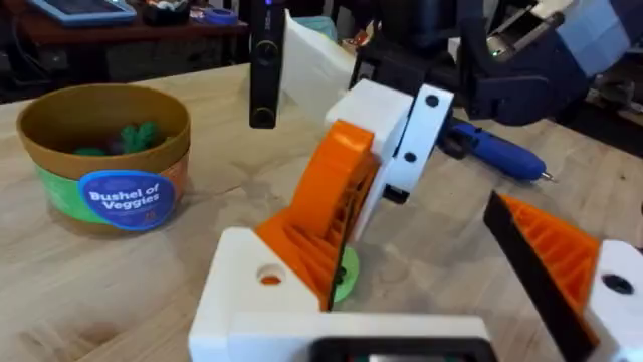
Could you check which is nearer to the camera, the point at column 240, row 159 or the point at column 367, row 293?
The point at column 367, row 293, I think.

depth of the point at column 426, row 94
Somewhere near 0.197 m.

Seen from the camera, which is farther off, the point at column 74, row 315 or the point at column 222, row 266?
The point at column 74, row 315 is more distant.

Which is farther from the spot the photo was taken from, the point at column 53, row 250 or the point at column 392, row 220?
The farther one is the point at column 392, row 220.

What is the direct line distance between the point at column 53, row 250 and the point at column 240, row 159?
Roughly 0.218 m in a straight line.

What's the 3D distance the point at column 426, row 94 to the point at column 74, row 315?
~0.295 m

